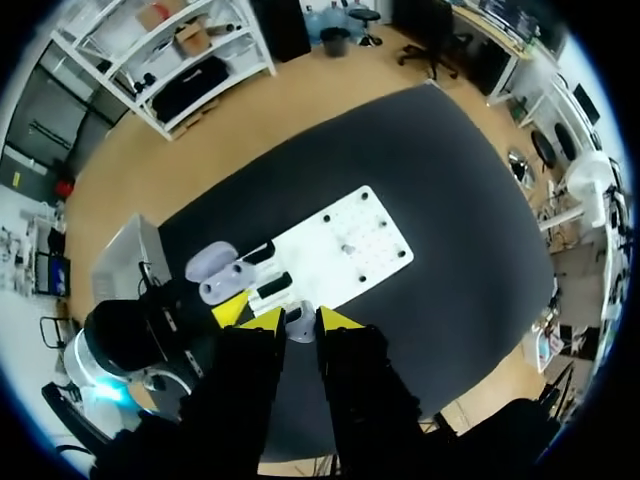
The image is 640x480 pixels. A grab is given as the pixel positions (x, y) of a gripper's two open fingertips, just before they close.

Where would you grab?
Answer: [[273, 275], [285, 296]]

